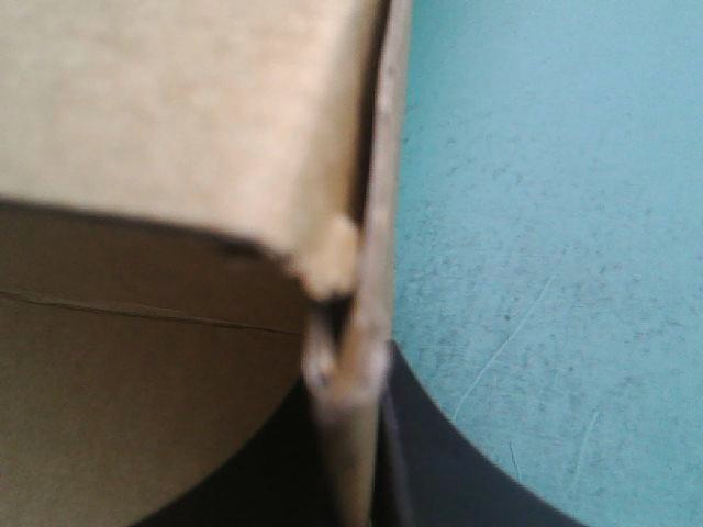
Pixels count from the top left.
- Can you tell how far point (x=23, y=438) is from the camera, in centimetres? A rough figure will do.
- about 22 cm
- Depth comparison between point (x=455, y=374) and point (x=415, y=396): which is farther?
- point (x=455, y=374)
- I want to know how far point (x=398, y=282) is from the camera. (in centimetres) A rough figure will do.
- about 25 cm
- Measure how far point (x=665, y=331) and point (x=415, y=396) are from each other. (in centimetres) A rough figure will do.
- about 18 cm
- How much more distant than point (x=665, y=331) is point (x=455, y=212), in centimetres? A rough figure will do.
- about 3 cm
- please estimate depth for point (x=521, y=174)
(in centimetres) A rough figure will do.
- about 27 cm
